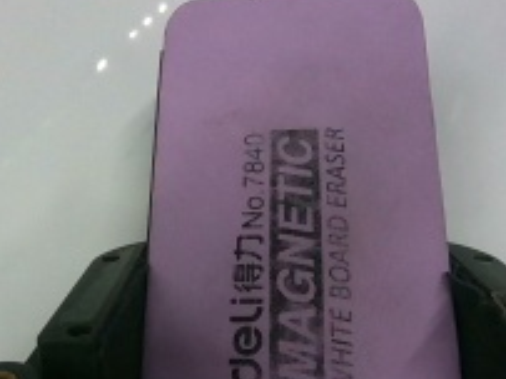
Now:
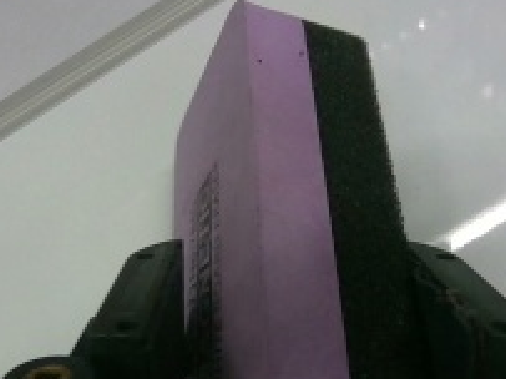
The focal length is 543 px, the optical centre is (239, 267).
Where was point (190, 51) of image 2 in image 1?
out of view
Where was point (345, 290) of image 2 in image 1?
moved
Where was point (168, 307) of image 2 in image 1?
on the gripper
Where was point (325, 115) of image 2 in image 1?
moved
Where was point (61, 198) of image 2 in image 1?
out of view
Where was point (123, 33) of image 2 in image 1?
out of view
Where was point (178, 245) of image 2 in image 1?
on the gripper
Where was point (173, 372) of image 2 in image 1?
on the gripper
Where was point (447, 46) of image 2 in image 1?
out of view
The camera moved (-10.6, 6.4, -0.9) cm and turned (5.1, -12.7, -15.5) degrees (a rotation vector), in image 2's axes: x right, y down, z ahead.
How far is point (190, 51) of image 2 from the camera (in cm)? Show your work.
In image 1: out of view, so can't triangulate
Estimated depth ≈ 18.5 cm
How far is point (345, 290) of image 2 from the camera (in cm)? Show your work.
In image 1: it moved, so can't triangulate
Estimated depth ≈ 8.1 cm
